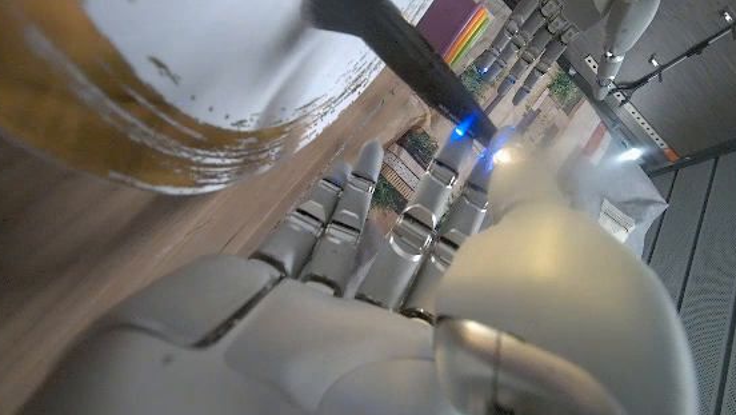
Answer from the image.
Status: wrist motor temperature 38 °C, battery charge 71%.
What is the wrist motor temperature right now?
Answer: The wrist motor temperature is 38 °C.
What is the direct line distance between the plate at [187, 58] and pixel [532, 40]?
Answer: roughly 17.0 inches
camera distance: the plate at [187, 58] less than pixel [306, 79]? Answer yes or no.
Answer: yes
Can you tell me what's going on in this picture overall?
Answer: A robot hand with jointed fingers reaches over a table, close to a dark, slender object. A round item with a worn-looking rim fills the upper left, and another robotic hand can be seen at the top. The view is tilted, with dark panels off to the right.
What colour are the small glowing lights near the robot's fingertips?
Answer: The small lights near the fingertips are glowing blue.
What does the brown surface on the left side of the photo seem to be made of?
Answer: Wood, or something wood-look.
